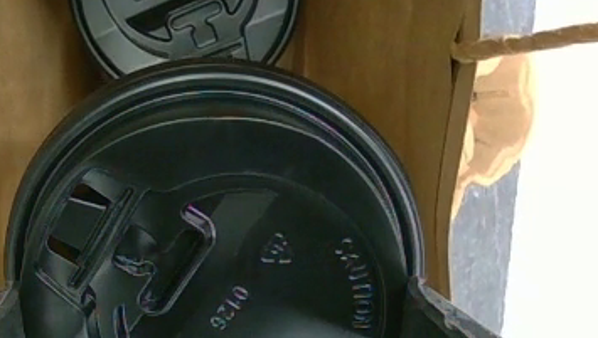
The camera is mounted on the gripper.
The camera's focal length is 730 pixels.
**I'd like the distance from the camera to the point at (x=86, y=179). Report lengths in mm. Just the number.**
133

**distance camera the point at (x=192, y=101)
Report lengths in mm. Just the number.**
137

**Can you estimate how far the point at (x=106, y=52) is from the point at (x=199, y=133)? Report lengths in mm. Just the number.**
166

**what is distance of the point at (x=199, y=133) to the camera
Report lengths in mm. Just the number.**
134

**From the camera, how far is the point at (x=140, y=271)? Report lengths in mm. Just the number.**
139

**distance camera the point at (x=106, y=52)
Report lengths in mm. Just the number.**
284

**Check which of the point at (x=501, y=295) and the point at (x=502, y=133) is farther from the camera.**
point at (x=501, y=295)

